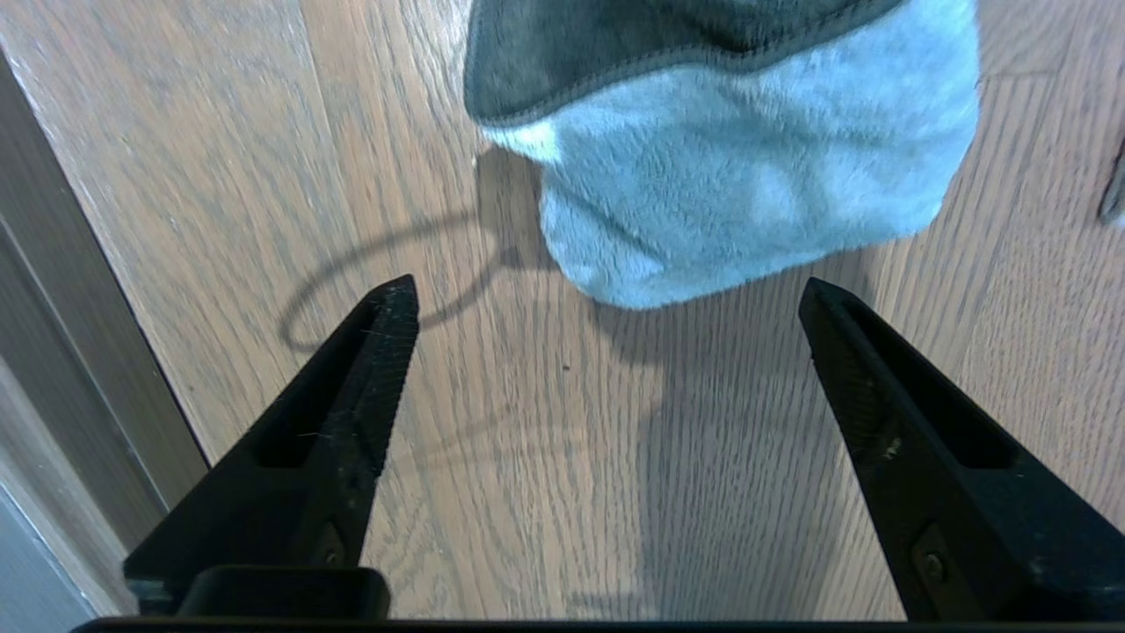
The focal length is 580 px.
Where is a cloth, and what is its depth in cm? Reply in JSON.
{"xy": [747, 177], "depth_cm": 15.7}
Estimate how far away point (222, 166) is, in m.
0.22
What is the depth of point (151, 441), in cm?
27.0
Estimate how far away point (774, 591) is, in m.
0.33
